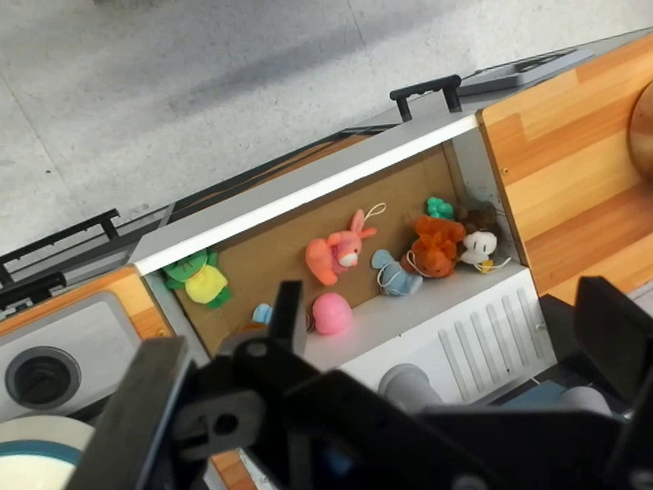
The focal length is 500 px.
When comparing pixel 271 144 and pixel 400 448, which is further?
pixel 271 144

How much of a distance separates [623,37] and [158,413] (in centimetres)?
61.9

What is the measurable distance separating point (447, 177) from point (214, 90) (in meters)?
0.565

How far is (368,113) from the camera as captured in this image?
990 mm

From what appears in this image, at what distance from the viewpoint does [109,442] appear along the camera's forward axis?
0.087 m

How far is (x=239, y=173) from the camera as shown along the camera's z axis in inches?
38.37

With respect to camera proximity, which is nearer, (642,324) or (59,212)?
(642,324)

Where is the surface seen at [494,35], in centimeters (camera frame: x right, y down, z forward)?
(34.9, -43.5, 101.2)

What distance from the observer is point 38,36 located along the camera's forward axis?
871 mm

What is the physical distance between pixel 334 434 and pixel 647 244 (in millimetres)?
530

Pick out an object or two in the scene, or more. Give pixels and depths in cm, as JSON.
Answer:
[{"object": "coral-pink rabbit doll", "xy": [336, 252], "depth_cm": 51.1}]

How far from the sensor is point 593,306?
0.144 metres

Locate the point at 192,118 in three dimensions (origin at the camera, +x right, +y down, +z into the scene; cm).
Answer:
(-24.5, -23.4, 94.1)

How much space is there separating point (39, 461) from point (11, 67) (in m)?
0.782

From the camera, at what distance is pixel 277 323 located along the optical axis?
0.420 ft

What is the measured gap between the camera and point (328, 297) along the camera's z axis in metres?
0.528

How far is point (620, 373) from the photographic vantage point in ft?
0.425

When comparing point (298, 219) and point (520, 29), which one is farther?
point (520, 29)
